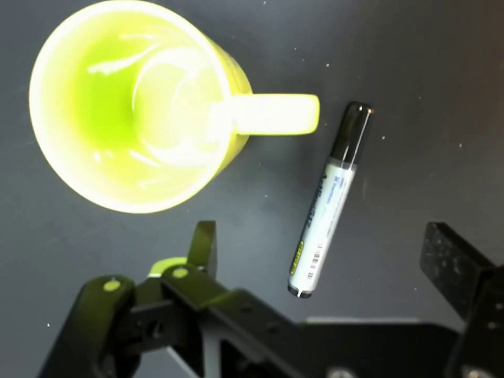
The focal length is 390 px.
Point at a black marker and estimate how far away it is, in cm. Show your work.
Pixel: (329, 201)
Edge pixels: (296, 296), (363, 103)
Span in pixels = √((363 - 296)² + (296 - 103)²) = 204 px
True span ≈ 12.8 cm
Depth = focal length · true span / span in pixels = 390 · 12.8 / 204 = 24.5 cm
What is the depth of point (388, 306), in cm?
26.7
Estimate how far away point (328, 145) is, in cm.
24.6
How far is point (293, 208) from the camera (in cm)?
25.8
